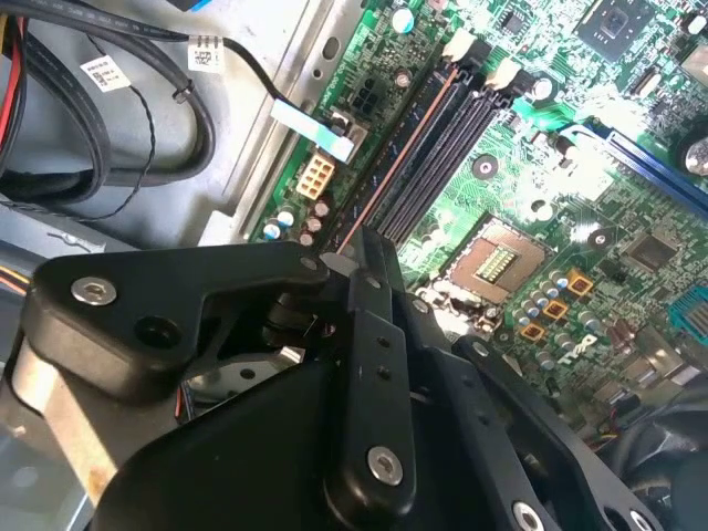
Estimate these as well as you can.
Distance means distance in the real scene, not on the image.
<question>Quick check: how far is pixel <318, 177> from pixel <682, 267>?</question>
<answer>198 mm</answer>
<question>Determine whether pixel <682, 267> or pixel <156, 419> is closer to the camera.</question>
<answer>pixel <156, 419></answer>
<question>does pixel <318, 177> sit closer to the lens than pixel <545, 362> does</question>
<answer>yes</answer>
